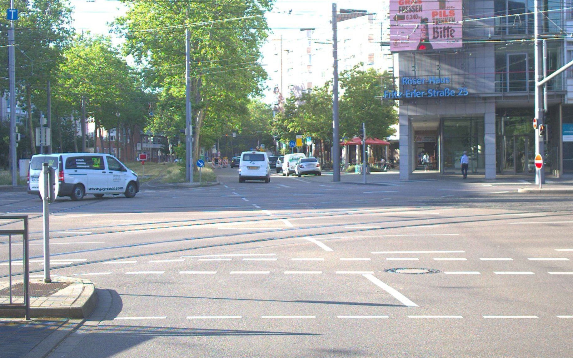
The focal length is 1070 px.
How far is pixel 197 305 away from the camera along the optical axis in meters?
11.2

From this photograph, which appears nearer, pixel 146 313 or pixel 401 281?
pixel 146 313

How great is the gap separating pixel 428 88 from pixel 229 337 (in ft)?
184

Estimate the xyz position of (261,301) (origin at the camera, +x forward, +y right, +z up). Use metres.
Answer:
(11.57, -0.27, -1.31)

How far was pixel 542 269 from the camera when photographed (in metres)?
14.7

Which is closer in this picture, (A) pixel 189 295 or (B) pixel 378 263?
(A) pixel 189 295

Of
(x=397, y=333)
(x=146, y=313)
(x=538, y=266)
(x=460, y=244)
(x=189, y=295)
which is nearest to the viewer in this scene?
(x=397, y=333)

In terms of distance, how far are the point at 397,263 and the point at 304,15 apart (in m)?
14.5

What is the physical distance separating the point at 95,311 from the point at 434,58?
181ft

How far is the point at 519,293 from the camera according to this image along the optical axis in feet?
40.2

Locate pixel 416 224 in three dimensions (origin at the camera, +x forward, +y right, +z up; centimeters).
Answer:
(2410, 293, -102)

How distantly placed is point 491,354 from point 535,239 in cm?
1138

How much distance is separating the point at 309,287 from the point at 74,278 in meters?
3.19

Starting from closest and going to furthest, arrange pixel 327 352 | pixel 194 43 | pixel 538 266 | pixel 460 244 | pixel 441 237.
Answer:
pixel 327 352 < pixel 538 266 < pixel 460 244 < pixel 441 237 < pixel 194 43

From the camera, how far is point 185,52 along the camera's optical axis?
67779 millimetres

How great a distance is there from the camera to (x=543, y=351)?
28.0 ft

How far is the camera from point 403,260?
15930 mm

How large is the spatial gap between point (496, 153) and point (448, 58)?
20.4ft

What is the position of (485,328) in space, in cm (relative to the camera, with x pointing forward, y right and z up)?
(974, 180, -135)

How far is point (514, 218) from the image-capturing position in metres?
25.9

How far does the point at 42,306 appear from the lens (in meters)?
10.5

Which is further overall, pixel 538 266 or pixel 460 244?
pixel 460 244

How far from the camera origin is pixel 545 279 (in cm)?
1356
